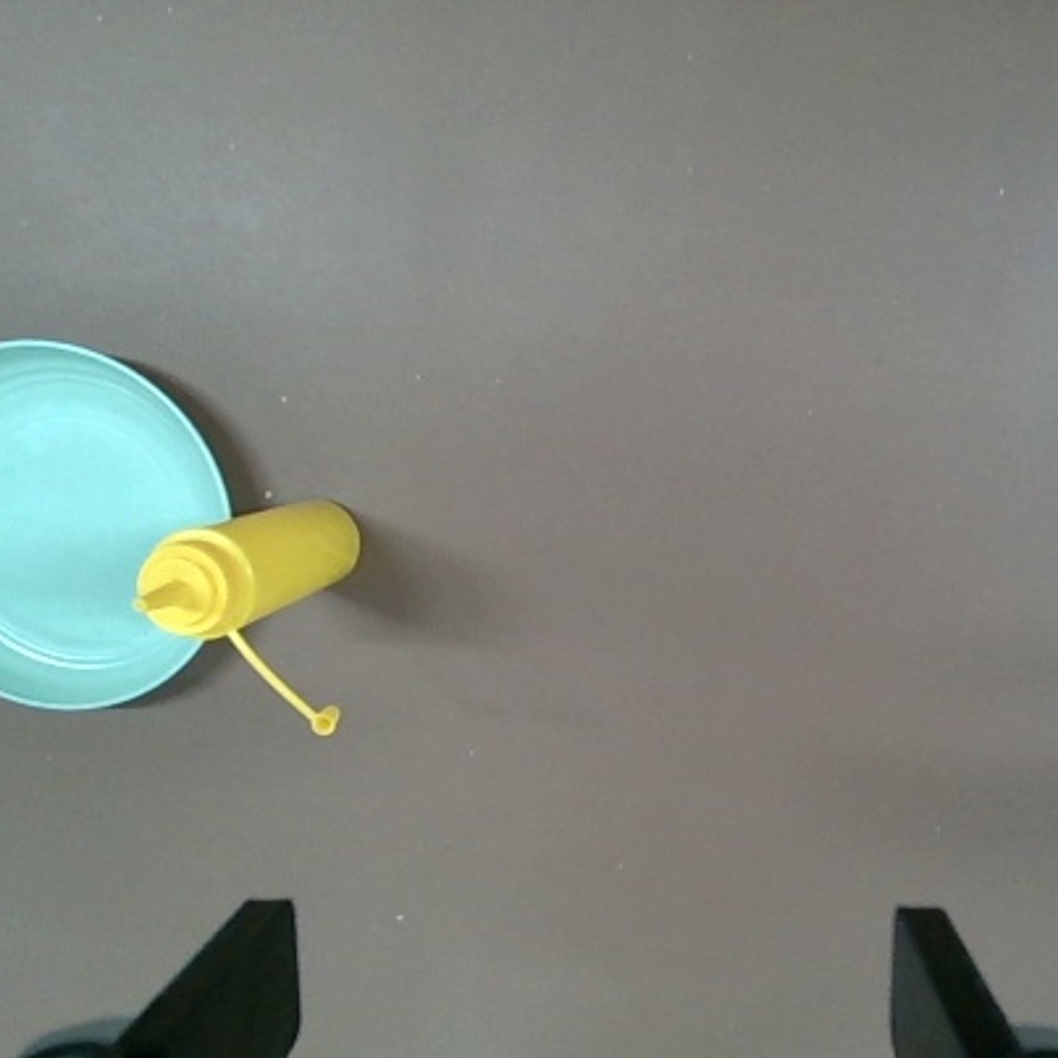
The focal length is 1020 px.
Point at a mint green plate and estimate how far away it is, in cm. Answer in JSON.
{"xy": [30, 468], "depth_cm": 54.9}
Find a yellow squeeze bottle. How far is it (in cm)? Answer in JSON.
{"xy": [211, 581], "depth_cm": 39.9}
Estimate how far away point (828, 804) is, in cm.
56.8
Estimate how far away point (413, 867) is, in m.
0.585
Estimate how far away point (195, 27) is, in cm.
51.2
